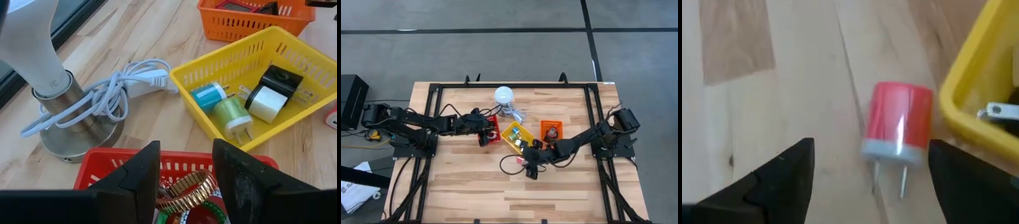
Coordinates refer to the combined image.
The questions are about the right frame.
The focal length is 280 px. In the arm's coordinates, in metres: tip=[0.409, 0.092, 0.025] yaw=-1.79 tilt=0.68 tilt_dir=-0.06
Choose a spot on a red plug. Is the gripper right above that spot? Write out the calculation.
Red plug: pixel (899, 121)
Where the gripper would land: (874, 155)
Offset right in the image ≈ 0.012 m
Offset up in the image ≈ 0.015 m
Image right, in the arm's axes = (cos(yaw), sin(yaw)) = (cos(-1.79), sin(-1.79)) = (-0.217, -0.976)
Image up, in the arm's axes = (-sin(yaw), cos(yaw)) = (0.976, -0.217)
Move = offset right · image right + offset up · image up = 0.012 · (-0.217, -0.976) + 0.015 · (0.976, -0.217) = (0.012, -0.015) m
Target = tip + move = (0.409, 0.092) + (0.012, -0.015) = (0.421, 0.077) m
Length of the move = √(0.012² + (-0.015)²) = 0.019 m
Lined up (within 0.02 m)? 0.019 < 0.02, so yes
